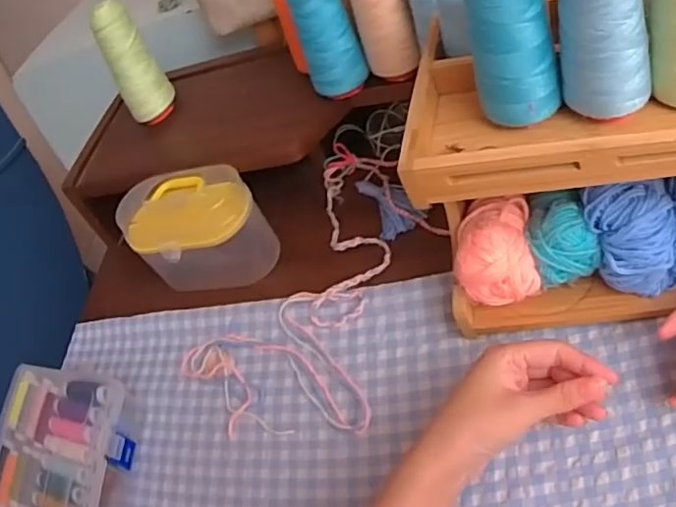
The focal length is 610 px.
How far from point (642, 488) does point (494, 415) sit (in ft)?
0.358

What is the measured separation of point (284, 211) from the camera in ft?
2.005

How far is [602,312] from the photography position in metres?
0.402

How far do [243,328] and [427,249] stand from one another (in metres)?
0.177

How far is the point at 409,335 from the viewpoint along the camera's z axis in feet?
1.531

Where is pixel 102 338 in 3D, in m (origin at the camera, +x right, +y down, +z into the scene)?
(-0.254, 0.092, 0.597)

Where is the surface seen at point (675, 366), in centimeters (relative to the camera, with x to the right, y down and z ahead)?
(22.3, 8.4, 36.1)

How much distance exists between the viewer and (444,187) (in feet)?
1.123

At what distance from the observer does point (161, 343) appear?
560 millimetres

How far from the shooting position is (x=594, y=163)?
11.97 inches

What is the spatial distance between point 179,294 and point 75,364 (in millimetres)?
149

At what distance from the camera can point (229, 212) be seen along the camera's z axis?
52.0cm

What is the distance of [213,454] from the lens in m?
0.471

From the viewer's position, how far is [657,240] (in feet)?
1.159

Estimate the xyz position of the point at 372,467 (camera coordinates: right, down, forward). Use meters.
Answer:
(0.016, 0.152, 0.416)

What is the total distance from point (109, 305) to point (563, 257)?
0.475m
